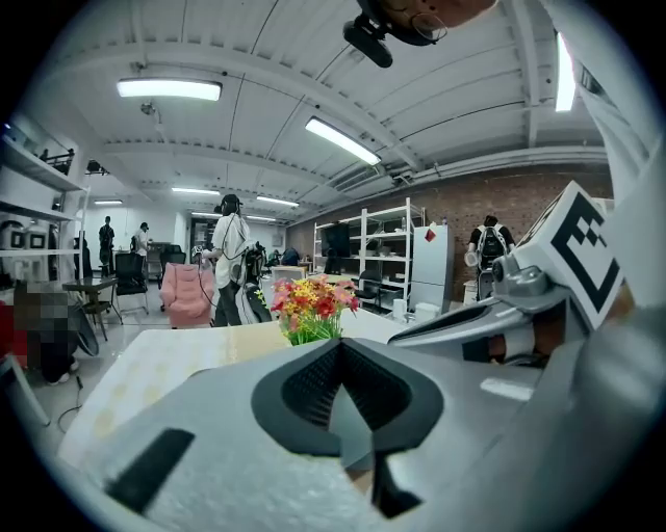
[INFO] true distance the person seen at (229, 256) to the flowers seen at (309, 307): 1.2 meters
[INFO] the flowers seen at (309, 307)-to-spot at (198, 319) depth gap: 1.0 meters
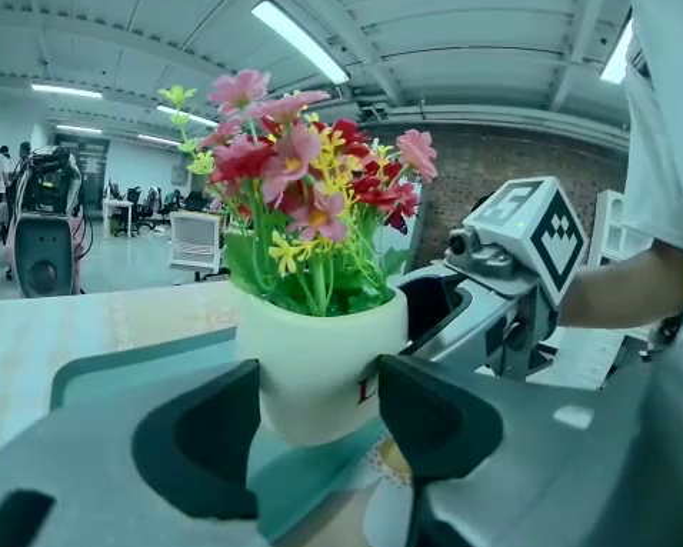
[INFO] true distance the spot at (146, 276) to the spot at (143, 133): 4.3 meters
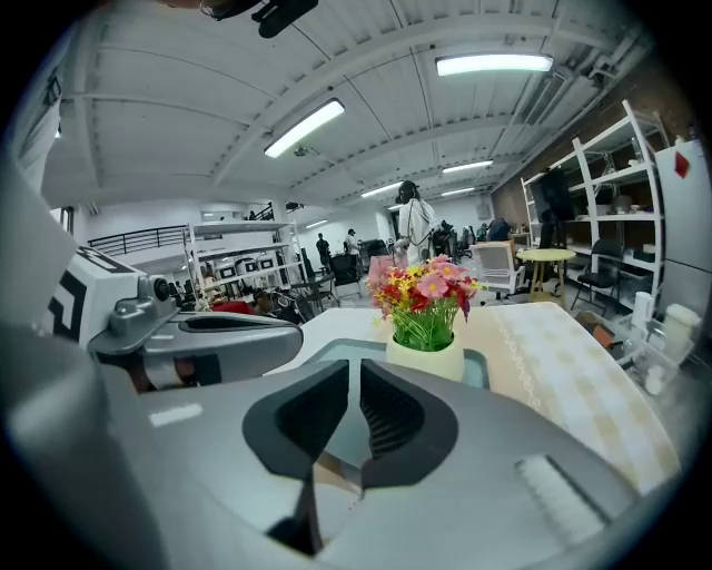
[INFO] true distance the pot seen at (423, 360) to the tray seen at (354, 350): 0.2 meters
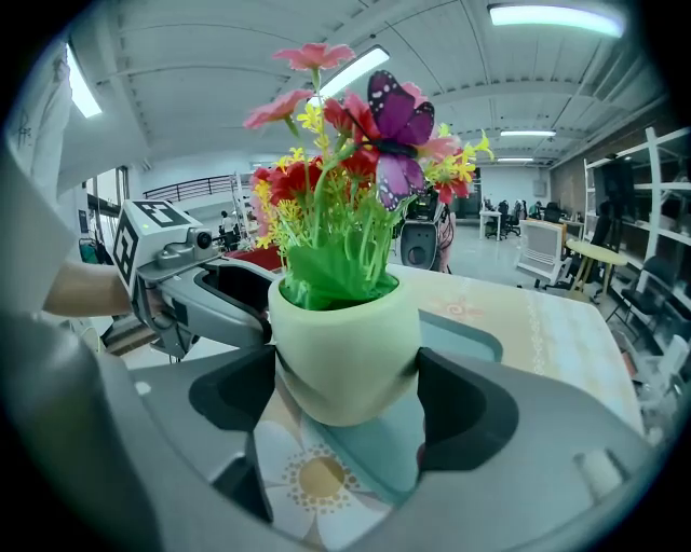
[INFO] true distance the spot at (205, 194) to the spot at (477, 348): 8.9 meters
